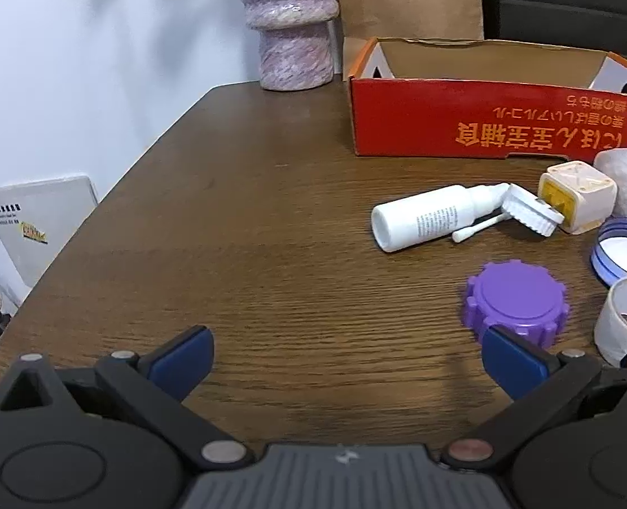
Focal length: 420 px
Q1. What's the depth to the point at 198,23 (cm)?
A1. It's about 61 cm away.

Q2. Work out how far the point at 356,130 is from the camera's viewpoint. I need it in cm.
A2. Estimated at 35 cm.

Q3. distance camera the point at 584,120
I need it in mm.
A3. Depth: 288 mm.

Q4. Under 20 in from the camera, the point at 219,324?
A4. yes

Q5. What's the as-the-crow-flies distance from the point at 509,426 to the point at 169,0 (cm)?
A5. approx 75 cm

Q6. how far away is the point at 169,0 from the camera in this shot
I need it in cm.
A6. 59 cm.

